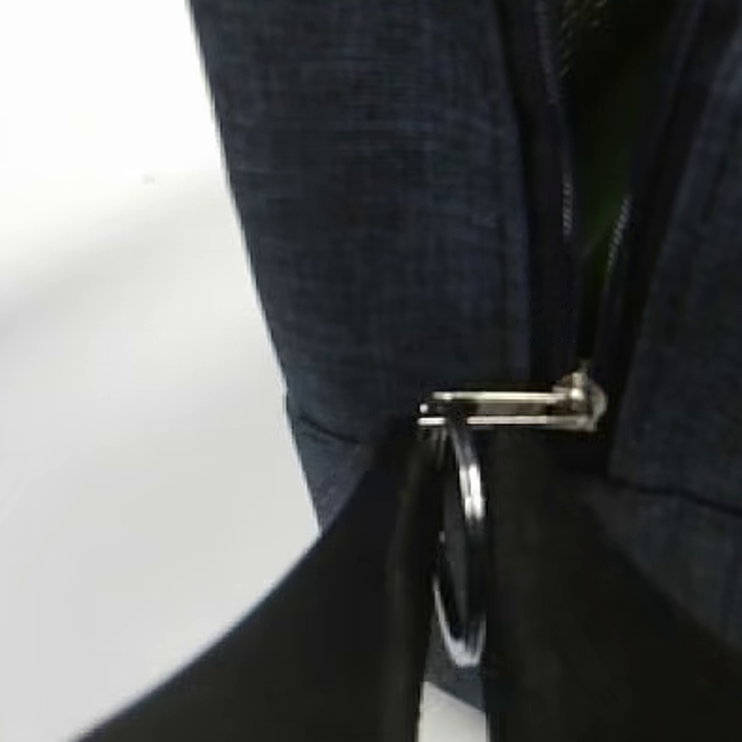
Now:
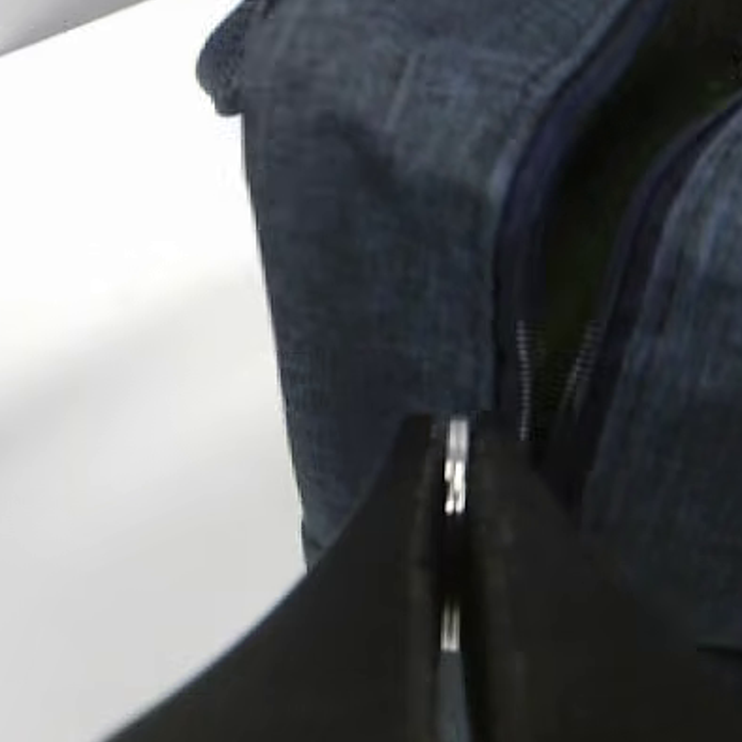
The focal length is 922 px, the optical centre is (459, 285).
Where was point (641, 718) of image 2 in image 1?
on the gripper
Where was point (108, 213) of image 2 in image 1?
[128, 93]
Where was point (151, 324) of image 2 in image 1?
[165, 203]
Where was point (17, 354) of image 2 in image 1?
[23, 231]
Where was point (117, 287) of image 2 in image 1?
[132, 165]
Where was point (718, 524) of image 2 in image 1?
out of view
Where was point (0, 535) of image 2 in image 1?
out of view
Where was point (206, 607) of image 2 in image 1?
[204, 494]
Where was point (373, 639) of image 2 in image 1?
on the gripper
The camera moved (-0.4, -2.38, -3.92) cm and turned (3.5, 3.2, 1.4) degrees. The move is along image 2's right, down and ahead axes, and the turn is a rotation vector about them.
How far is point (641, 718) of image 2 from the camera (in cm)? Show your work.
In image 1: it moves with the camera, so can't triangulate
Depth by eye ~ 6.1 cm
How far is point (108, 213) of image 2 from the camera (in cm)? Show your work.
In image 1: (128, 93)
Lens distortion: small
Corrected for the turn = (128, 93) rotated by (-3.5, -3.2, -1.4) degrees = (69, 156)
Shift in y = 156 - 213 = -57 px
Pixels from centre = 156 - 285 = -129 px
Depth = (focal length * move down - pixels from centre * move ahead) / shift = (922 * (-2.38) - (-129) * (-3.92)) / (-57) = (-2194.36 - 505.68) / (-57) = -2700.04 / (-57) = 47.4 cm
